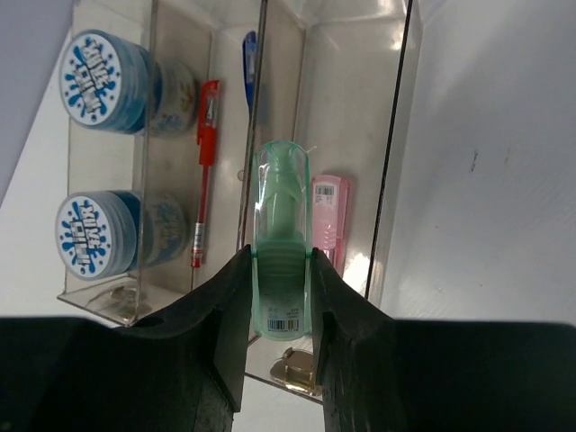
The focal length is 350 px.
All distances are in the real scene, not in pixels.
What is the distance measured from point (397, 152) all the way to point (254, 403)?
0.743ft

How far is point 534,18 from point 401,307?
0.606 feet

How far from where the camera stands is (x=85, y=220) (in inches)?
9.72

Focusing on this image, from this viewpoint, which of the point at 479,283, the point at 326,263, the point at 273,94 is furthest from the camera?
the point at 273,94

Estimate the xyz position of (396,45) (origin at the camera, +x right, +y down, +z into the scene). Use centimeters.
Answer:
(6.4, -10.6, 22.2)

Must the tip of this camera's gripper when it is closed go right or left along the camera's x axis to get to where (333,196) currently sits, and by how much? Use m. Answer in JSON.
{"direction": "right", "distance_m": 0.032}

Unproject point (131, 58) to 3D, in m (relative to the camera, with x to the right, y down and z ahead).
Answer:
(-0.108, -0.103, 0.231)

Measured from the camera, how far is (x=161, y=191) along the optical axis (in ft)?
0.861

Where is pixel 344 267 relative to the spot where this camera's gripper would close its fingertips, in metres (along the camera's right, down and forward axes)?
(0.040, 0.019, 0.098)

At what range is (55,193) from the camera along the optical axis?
0.370 meters

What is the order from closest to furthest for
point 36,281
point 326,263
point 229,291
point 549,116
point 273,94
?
point 229,291 < point 326,263 < point 549,116 < point 273,94 < point 36,281

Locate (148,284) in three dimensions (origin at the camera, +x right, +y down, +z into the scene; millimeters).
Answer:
(-114, 55, 273)

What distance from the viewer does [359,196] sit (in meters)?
0.239

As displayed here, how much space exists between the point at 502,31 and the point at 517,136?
6.0 cm

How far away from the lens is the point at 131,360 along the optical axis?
0.045 m

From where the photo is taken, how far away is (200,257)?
29.3cm

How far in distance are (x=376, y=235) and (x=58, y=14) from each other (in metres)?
0.357

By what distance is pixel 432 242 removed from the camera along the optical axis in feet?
0.730

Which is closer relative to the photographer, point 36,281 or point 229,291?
point 229,291

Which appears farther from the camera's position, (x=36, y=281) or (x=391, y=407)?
(x=36, y=281)

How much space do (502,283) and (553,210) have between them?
5.0 centimetres

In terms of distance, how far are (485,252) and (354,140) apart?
4.23 inches

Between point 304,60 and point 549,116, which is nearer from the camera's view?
point 549,116

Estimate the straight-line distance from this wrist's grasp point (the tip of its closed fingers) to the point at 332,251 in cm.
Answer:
9.9

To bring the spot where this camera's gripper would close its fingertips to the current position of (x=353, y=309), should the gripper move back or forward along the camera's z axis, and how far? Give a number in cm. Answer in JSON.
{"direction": "back", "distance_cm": 6.3}

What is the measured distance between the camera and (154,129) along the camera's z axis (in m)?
0.250

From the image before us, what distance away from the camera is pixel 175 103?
26.1 cm
